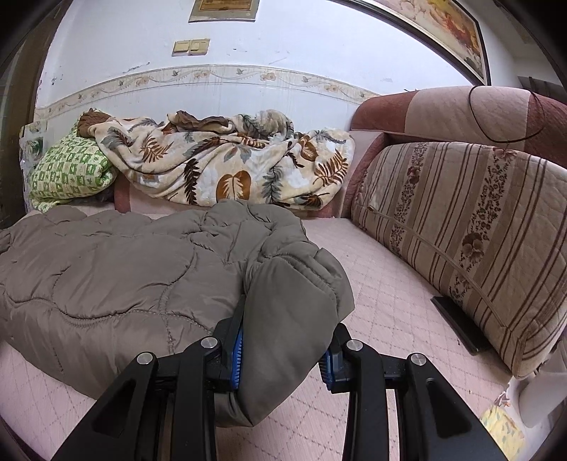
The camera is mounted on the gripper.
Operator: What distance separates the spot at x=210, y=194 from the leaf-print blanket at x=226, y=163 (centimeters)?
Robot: 11.2 cm
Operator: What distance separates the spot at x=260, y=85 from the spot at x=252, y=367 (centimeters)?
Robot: 103.8 cm
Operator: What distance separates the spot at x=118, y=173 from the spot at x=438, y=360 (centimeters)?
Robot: 97.7 cm
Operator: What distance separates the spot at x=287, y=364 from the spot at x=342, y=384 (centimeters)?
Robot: 2.5 cm
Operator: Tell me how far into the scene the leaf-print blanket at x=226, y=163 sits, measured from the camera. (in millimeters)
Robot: 643 mm
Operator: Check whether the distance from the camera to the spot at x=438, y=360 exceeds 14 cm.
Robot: yes
